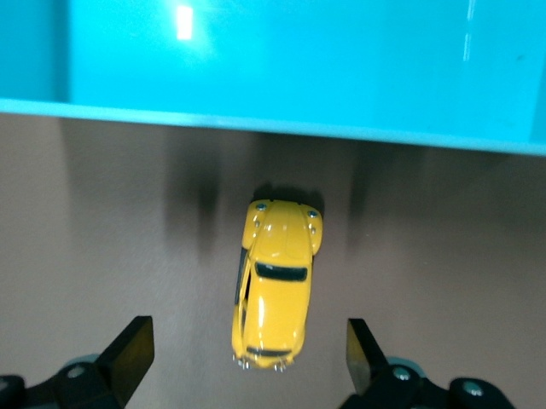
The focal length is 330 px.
[INFO] the point at (529, 101) z-depth (centimetres): 20
[INFO] camera range to the yellow beetle car at (275, 281) (centimetres): 17
[INFO] the point at (492, 374) depth (centimetres): 22
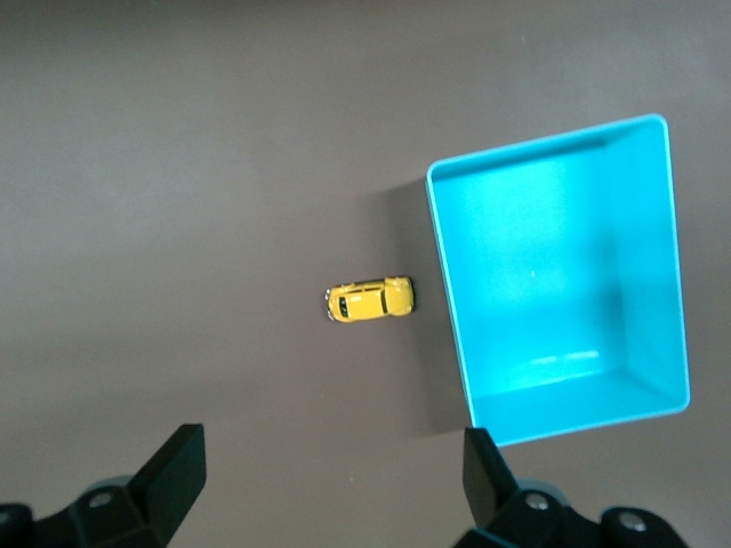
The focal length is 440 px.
[INFO] the turquoise bin at (559, 281) z-depth (centimetres): 55
[INFO] camera range to the yellow beetle car at (368, 300) (centimetres): 53
[INFO] the point at (241, 150) depth (centimetres): 53
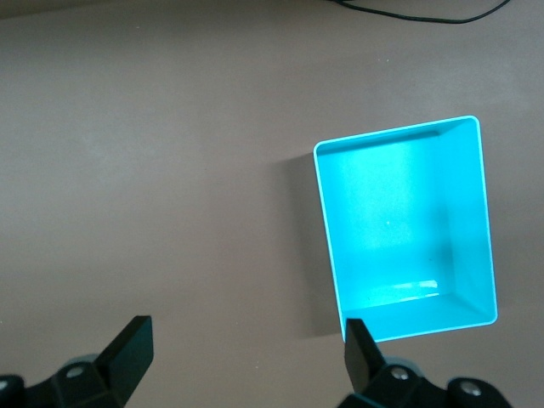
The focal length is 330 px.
[INFO] the bin at (406, 224) z-depth (centimetres): 58
[INFO] camera range to the point at (204, 116) (centimetres): 56
[INFO] the point at (345, 375) depth (centimetres): 62
